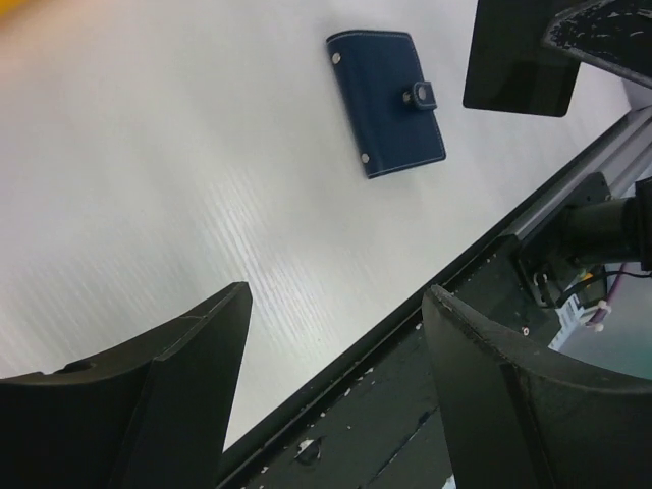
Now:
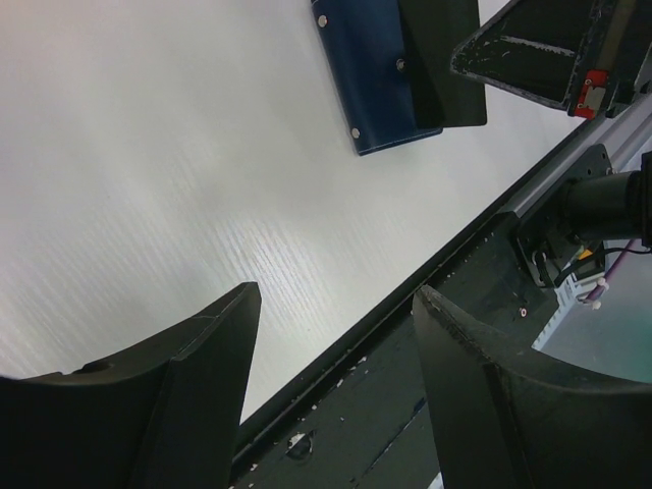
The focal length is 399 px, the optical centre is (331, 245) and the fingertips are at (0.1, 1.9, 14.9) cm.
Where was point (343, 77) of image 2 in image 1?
[355, 108]
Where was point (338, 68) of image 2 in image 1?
[350, 100]
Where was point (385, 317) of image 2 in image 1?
[391, 332]
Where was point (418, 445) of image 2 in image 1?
[423, 456]
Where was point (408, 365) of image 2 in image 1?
[412, 378]
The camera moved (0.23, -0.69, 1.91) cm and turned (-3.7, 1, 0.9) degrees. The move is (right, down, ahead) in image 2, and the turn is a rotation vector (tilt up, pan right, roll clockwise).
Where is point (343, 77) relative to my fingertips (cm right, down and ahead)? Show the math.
Same point in image 1: (355, 108)
Lens distortion: small
Corrected for the turn = (355, 108) rotated by (3.7, -1, -0.9) degrees = (346, 78)
Disparity in x = 346 − 343 = 3 px, too small to triangulate
Depth by eye ≈ 25.7 cm
Right of the camera = (x − centre x) × depth ÷ focal length = (343 − 331) × 25.7 ÷ 399 = 0.8 cm
Down from the camera = (y − centre y) × depth ÷ focal length = (77 − 245) × 25.7 ÷ 399 = -10.8 cm
From the fingertips = (right, down, depth) − fingertips = (0.8, -10.8, 25.7) − (0.1, 1.9, 14.9) = (0.7, -12.7, 10.8) cm
If I closed now, would that point be between the fingertips? no
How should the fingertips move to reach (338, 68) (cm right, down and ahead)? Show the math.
Same point in image 1: (350, 100)
Lens distortion: small
Corrected for the turn = (350, 100) rotated by (3.7, -1, -0.9) degrees = (341, 70)
Disparity in x = 341 − 338 = 3 px, too small to triangulate
Depth by eye ≈ 25.7 cm
Right of the camera = (x − centre x) × depth ÷ focal length = (338 − 331) × 25.7 ÷ 399 = 0.5 cm
Down from the camera = (y − centre y) × depth ÷ focal length = (68 − 245) × 25.7 ÷ 399 = -11.4 cm
From the fingertips = (right, down, depth) − fingertips = (0.5, -11.4, 25.7) − (0.1, 1.9, 14.9) = (0.4, -13.3, 10.8) cm
If I closed now, would that point be between the fingertips? no
